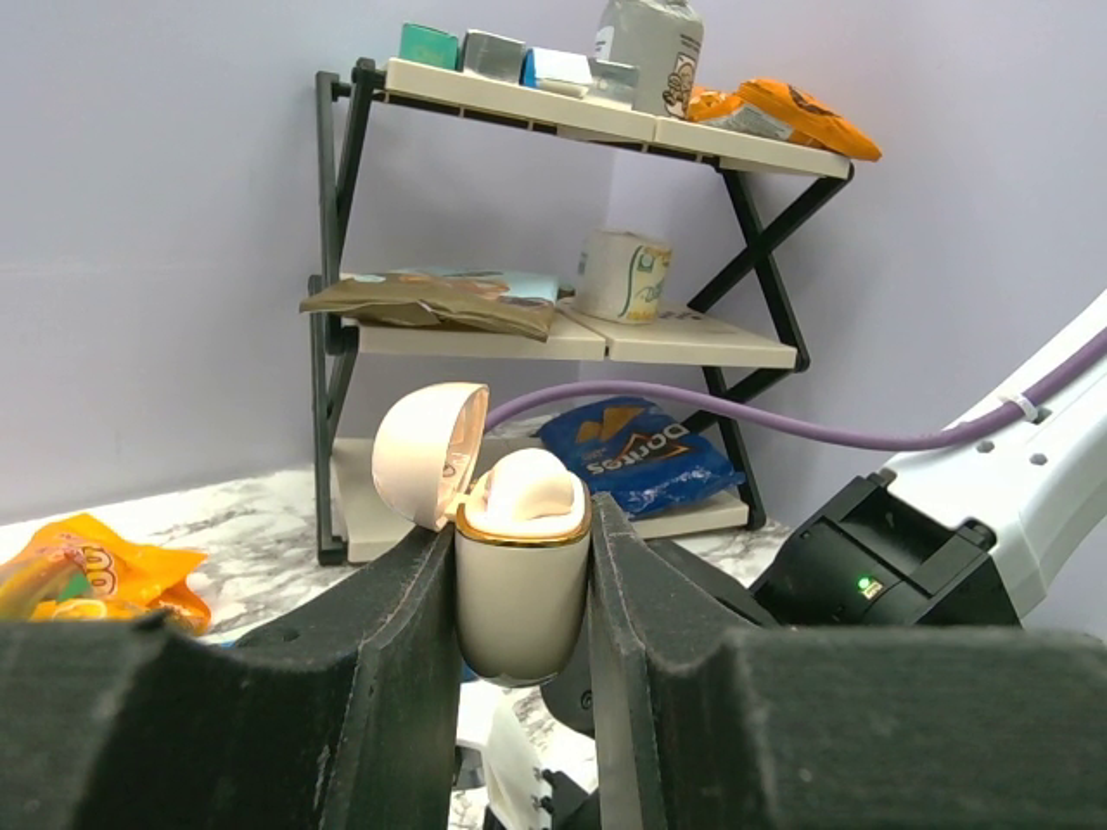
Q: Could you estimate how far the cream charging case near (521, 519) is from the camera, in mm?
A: About 108 mm
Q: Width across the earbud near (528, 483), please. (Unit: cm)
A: About 1.4 cm
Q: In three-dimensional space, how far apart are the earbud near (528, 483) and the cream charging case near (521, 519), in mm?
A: About 6 mm
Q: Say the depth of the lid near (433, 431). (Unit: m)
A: About 0.105 m
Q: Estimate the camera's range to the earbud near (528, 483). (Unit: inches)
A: About 4.3 in
